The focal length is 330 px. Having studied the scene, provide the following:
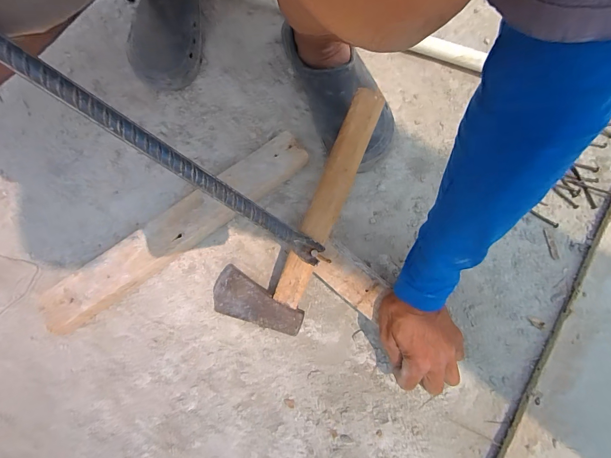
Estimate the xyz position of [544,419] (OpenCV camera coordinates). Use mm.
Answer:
(299, 239, 415)

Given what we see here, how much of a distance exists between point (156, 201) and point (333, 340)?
0.33m

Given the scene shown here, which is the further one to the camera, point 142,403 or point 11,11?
point 142,403

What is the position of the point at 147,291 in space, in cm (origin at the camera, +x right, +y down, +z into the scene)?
(-22.4, 8.8, 47.0)

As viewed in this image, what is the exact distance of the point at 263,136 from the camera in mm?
523

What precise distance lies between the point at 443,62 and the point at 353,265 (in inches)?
14.54

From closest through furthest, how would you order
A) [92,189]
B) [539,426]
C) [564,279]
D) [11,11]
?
[11,11] → [539,426] → [564,279] → [92,189]

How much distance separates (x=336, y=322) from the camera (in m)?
0.46

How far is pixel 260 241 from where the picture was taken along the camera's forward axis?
1.597 feet

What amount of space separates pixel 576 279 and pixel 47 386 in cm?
73.8

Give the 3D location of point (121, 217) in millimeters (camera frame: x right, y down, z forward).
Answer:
(-277, -17, 500)

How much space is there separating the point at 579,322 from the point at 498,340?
0.10 m

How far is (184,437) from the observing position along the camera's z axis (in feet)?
1.43

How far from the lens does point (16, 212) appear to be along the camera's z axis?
19.71 inches

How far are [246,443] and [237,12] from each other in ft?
2.20

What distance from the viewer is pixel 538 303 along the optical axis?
0.46 m

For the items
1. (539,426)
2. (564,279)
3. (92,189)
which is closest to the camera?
(539,426)

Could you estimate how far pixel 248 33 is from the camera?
0.57m

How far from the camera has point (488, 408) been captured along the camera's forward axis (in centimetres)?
43.6

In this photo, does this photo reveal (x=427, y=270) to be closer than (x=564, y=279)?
Yes

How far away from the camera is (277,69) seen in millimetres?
543

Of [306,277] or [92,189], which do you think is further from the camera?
[92,189]

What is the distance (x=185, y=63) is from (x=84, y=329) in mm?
419
